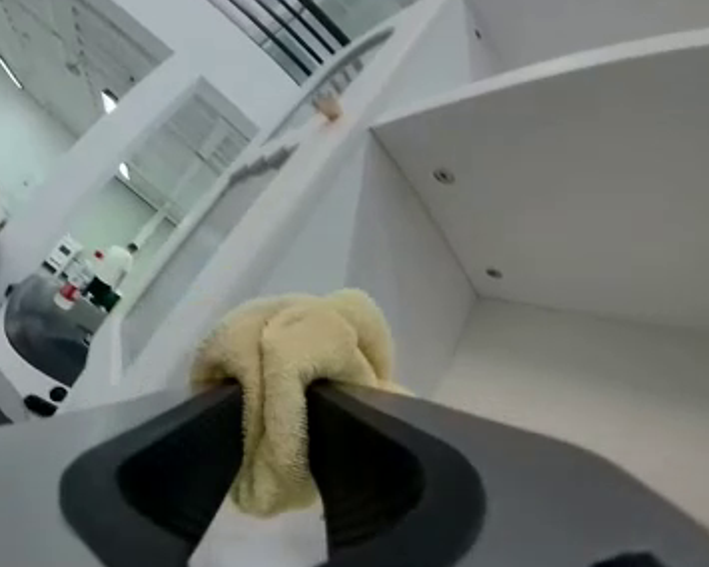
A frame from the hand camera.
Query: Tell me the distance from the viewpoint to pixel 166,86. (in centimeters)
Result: Roughly 117.3 centimeters
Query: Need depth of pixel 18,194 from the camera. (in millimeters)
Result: Roughly 2629 millimeters
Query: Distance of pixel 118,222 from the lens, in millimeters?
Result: Roughly 4286 millimeters
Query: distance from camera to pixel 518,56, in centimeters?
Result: Roughly 33.5 centimeters
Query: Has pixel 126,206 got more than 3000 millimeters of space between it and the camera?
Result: Yes
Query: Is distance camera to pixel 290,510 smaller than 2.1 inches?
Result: No
